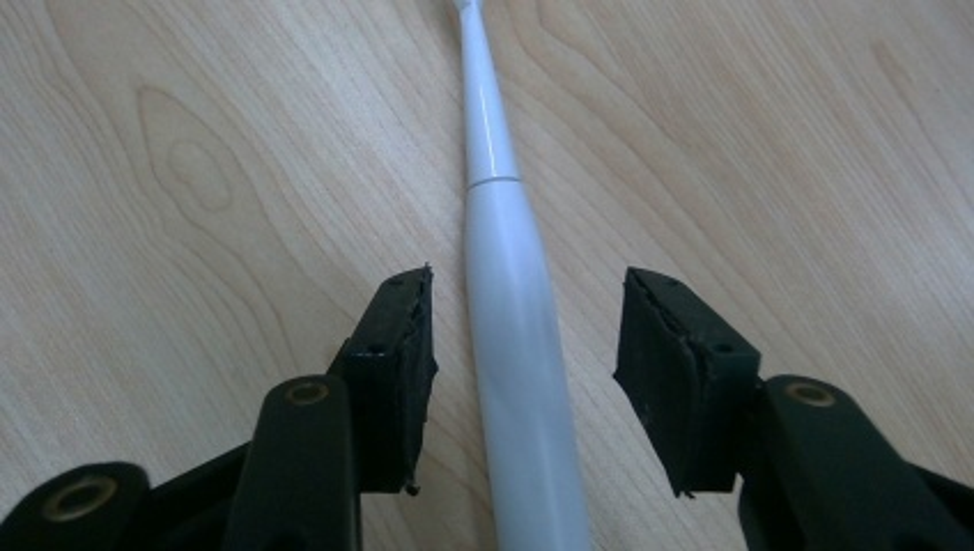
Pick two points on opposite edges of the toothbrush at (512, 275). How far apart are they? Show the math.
Physical span ~ 2.2 cm
Edges: (468, 281), (548, 271)
Span in the image = sqrt((548 - 468)**2 + (281 - 271)**2) = 81 px
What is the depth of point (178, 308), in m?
0.143
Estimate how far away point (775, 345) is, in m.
0.166
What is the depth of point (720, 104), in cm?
17.4
